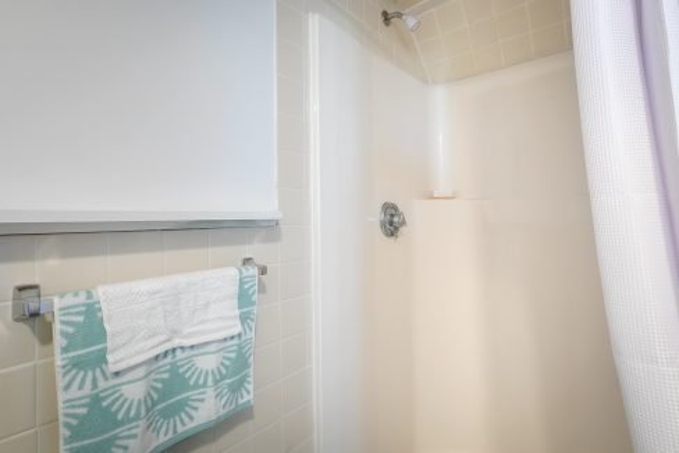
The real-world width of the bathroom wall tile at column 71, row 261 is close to 12.9 centimetres.
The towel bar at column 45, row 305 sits 63.8 centimetres from the camera.
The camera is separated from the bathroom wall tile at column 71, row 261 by 70.7 centimetres.
